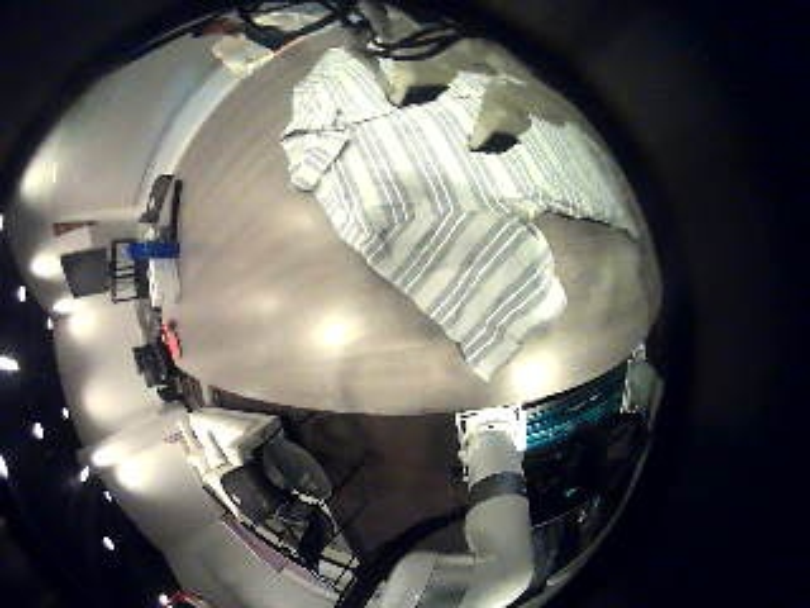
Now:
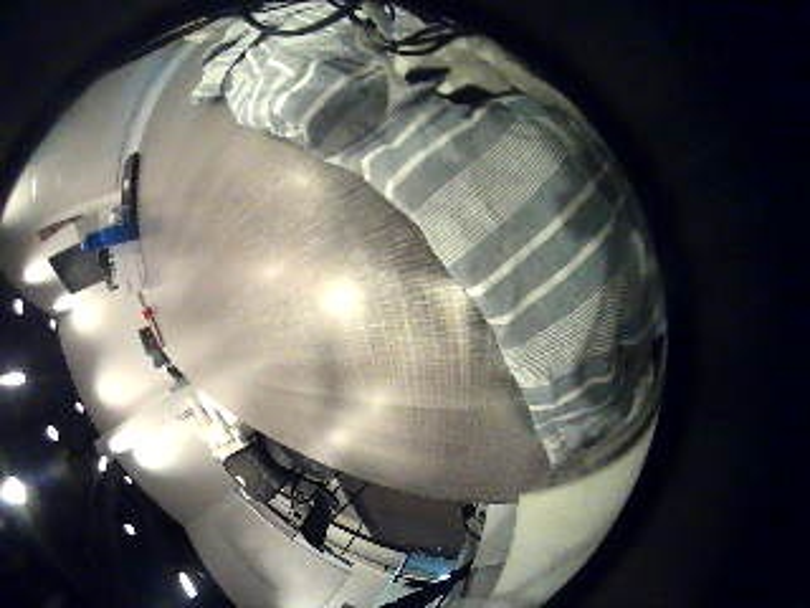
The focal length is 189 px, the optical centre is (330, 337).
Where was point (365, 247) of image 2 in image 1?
[384, 288]
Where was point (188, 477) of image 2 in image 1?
[171, 502]
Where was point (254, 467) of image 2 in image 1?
[249, 486]
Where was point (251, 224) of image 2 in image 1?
[332, 273]
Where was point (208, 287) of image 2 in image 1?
[287, 301]
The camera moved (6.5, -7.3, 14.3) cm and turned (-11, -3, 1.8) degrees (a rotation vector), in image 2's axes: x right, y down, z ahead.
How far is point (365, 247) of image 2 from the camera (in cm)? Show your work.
Same point in image 1: (384, 288)
Lens distortion: small
Corrected for the turn = (384, 288) rotated by (11, 3, -1.8) degrees = (397, 243)
Parallax in x = 397 - 365 = 32 px
Pixels from centre = 397 - 330 = 67 px
Depth = (focal length * move right - pixels from centre * move ahead) / parallax = (189 * 6.5 - 67 * 14.3) / 32 = (1228.5 - 958.1) / 32 = 270.4 / 32 = 8.4 cm
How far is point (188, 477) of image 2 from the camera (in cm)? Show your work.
Same point in image 1: (171, 502)
Lens distortion: too large to triangulate
Estimated depth: about 281.2 cm
